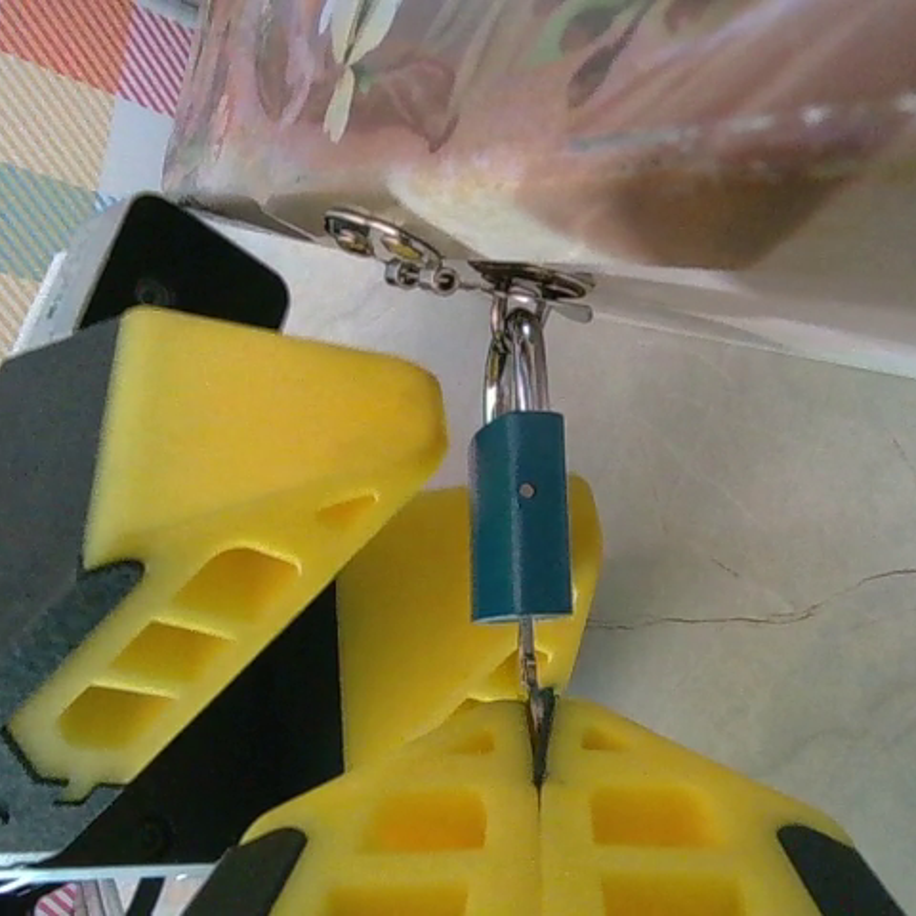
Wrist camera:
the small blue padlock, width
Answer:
0.5 inches
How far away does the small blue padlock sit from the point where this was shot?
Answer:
Maybe 3.5 inches.
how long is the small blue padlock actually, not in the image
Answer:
That's around 1.5 inches.
